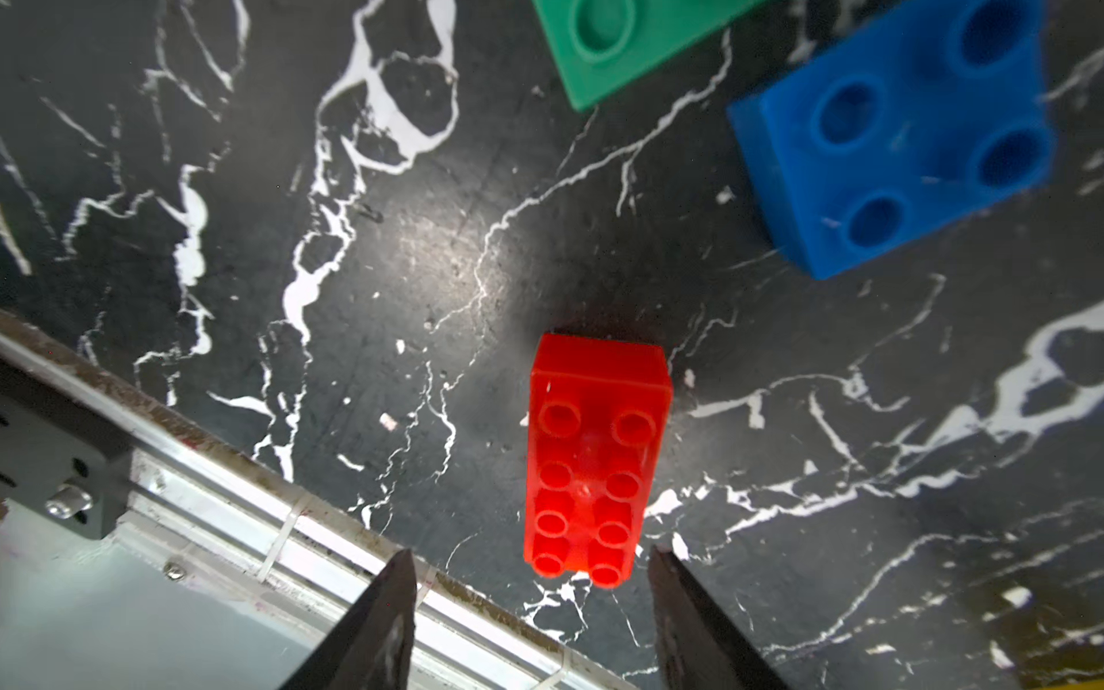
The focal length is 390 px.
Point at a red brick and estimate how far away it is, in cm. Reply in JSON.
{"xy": [598, 460], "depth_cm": 9.0}
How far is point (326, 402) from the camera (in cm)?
12.6
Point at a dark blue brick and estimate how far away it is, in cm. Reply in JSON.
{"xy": [896, 138], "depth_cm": 6.0}
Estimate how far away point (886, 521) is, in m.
0.113
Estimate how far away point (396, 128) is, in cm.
8.7
